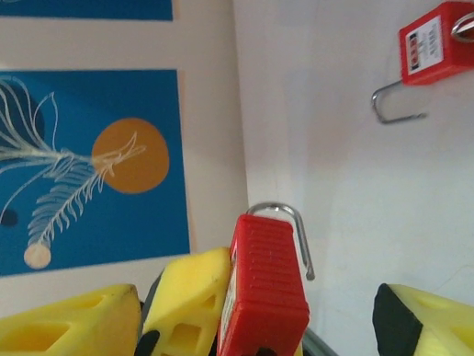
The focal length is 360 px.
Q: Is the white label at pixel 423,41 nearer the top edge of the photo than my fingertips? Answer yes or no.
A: yes
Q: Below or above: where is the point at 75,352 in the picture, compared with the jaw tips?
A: below
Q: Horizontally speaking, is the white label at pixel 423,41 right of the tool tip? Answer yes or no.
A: yes
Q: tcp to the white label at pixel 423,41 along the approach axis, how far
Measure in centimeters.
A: about 16.5 centimeters
